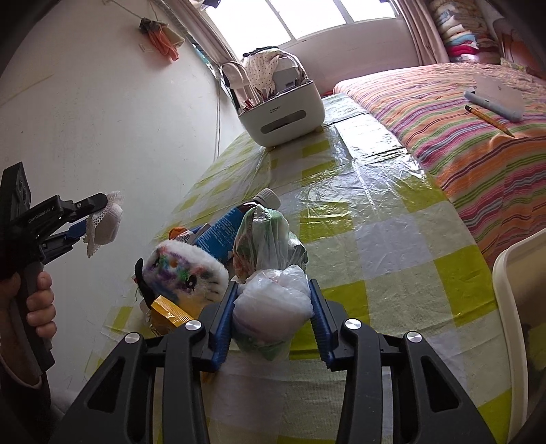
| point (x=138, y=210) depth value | 644 millimeters |
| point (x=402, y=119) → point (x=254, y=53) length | 2011 millimeters |
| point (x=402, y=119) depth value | 330 millimeters |
